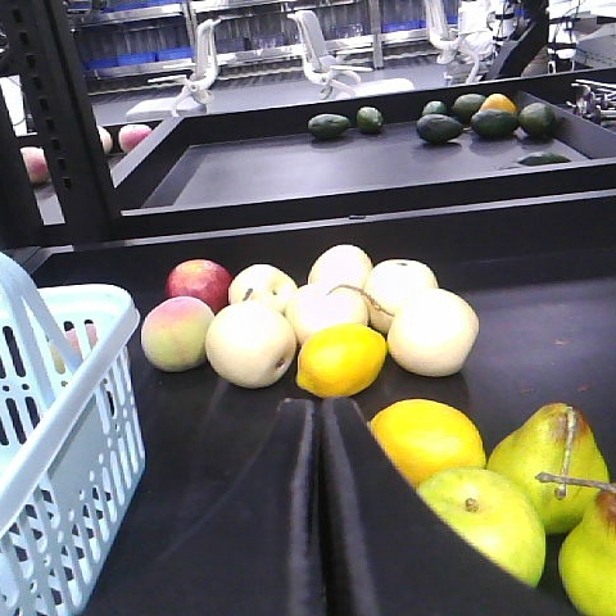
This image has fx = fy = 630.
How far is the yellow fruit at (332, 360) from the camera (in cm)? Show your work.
True size: about 7.9 cm
Edge pixels: (298, 360), (384, 360)
Size in the image = 384 - 298 = 86 px
Depth = focal length * true size / size in the image = 630 * 7.9 / 86 = 57.9 cm
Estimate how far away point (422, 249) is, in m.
0.808
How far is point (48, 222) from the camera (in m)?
0.945
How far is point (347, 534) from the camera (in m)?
0.076
